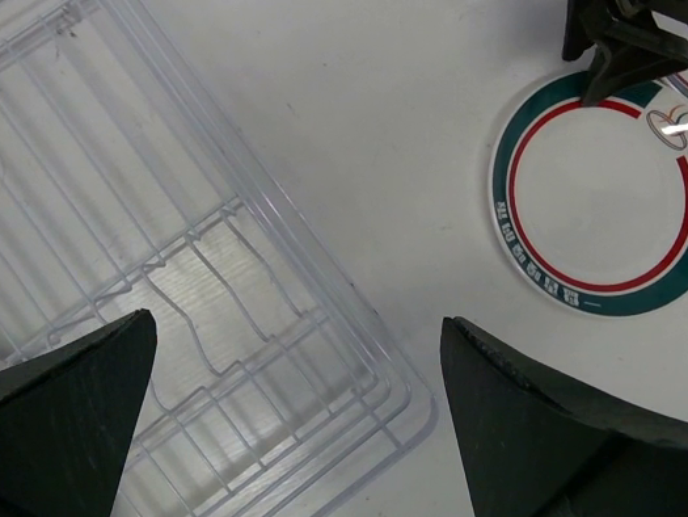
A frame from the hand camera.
For this image, determine the depth of the surface at column 375, row 273. Answer in centimetres. Answer in JSON.
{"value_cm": 40.3}

Between the surface at column 129, row 82 and the surface at column 456, row 103, how far is it? Answer in centimetres. Answer in JSON.
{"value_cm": 26.0}

camera distance: the surface at column 129, row 82 less than the surface at column 490, row 442? Answer in JSON.
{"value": false}

Give me the depth of the surface at column 456, row 103. Answer in centimetres. Answer in JSON.
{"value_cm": 42.1}

